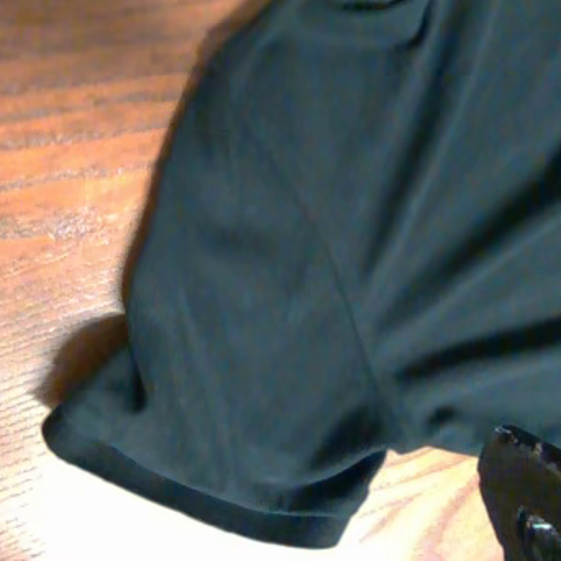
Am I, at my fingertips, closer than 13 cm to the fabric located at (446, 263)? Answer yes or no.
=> no
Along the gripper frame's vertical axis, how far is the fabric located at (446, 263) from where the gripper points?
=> down: 4.4 cm
